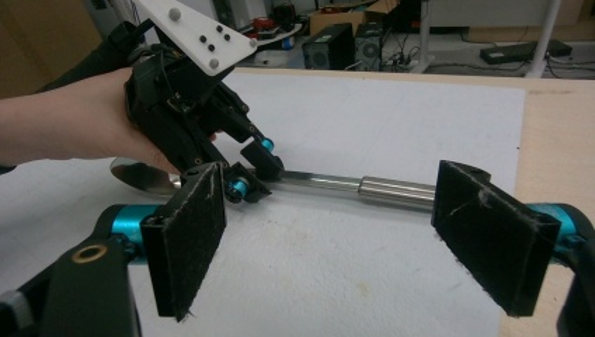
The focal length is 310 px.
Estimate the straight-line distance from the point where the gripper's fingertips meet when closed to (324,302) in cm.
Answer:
10.7

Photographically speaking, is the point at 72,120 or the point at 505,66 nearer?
the point at 72,120

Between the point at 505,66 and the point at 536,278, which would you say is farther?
the point at 505,66

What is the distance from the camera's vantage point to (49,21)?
5.034ft

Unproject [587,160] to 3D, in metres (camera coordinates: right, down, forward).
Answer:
(0.247, -0.006, 0.258)

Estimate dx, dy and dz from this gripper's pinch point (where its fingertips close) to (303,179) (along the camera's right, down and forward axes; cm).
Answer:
(-0.3, 0.3, 15.4)

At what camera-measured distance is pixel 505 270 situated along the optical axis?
0.072 metres

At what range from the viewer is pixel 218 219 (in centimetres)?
9.2

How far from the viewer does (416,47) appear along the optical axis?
2.216 m

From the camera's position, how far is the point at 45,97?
0.212m

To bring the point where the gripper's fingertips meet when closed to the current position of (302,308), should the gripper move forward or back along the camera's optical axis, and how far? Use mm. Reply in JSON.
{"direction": "forward", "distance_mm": 75}

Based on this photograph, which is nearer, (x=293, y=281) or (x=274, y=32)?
(x=293, y=281)

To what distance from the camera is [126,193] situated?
32.1 cm

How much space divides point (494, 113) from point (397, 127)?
0.326 feet

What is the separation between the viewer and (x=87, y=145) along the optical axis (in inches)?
8.68

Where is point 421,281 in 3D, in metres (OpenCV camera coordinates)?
(0.076, 0.070, 0.187)

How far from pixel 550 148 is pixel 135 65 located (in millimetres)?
362

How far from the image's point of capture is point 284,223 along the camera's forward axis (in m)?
0.245

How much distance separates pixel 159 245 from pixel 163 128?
168 millimetres

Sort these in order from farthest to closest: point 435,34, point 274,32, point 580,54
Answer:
point 274,32
point 435,34
point 580,54

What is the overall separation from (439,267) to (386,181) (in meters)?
0.073

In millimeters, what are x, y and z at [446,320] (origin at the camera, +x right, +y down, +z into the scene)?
(82, 84, 166)

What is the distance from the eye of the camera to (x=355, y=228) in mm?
229

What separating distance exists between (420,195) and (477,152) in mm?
92

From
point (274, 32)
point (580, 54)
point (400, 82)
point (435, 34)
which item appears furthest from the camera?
point (274, 32)

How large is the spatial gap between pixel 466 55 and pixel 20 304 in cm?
242.8

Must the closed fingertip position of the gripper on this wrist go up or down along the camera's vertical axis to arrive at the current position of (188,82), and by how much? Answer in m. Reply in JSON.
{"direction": "up", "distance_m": 0.067}
